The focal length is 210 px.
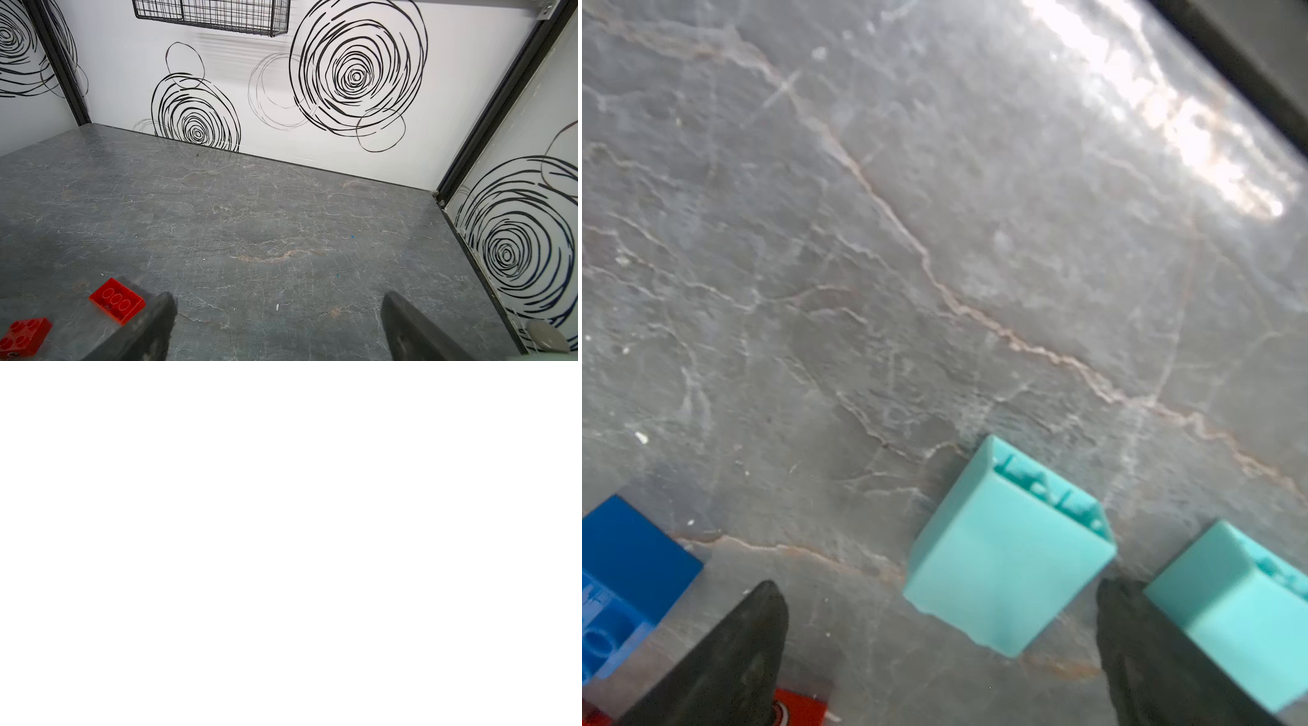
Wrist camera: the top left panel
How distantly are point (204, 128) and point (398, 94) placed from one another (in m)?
0.571

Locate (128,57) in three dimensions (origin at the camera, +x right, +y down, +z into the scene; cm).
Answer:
(-48.9, -34.6, 61.9)

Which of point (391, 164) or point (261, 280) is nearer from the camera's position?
point (261, 280)

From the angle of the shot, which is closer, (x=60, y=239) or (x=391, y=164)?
(x=60, y=239)

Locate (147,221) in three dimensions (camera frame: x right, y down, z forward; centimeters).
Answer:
(-27.9, 7.5, 40.9)

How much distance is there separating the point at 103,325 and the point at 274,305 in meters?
0.228

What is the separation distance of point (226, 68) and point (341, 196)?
45.1 cm

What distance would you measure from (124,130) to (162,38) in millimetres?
315

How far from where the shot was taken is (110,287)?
288 mm

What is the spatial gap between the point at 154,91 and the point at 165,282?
57.9cm

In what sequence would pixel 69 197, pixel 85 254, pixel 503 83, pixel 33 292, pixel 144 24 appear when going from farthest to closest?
pixel 144 24 > pixel 503 83 > pixel 69 197 > pixel 85 254 > pixel 33 292

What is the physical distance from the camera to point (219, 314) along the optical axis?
0.986ft

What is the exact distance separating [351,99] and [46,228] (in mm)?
692

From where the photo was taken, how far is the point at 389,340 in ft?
0.304

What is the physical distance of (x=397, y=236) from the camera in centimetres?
45.7

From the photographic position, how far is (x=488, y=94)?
1.643 feet

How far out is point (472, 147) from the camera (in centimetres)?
53.4

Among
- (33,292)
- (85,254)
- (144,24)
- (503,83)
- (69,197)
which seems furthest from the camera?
(144,24)

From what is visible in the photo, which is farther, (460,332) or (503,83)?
(503,83)

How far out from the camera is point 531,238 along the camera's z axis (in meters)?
0.388

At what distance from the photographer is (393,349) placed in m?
0.089

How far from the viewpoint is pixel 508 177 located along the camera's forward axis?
1.490 ft

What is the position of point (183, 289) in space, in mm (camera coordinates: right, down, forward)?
(-160, 155, 319)
